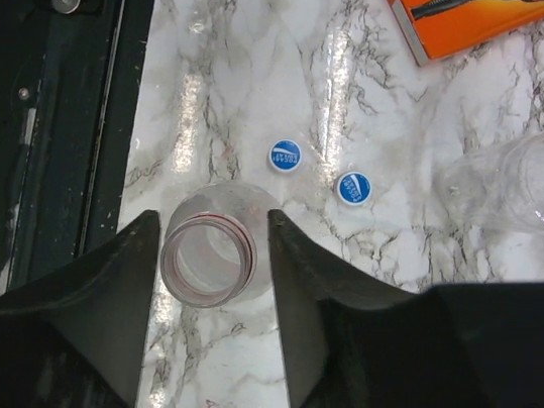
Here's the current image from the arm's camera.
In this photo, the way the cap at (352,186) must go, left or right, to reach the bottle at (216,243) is left.
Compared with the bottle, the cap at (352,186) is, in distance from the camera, farther.
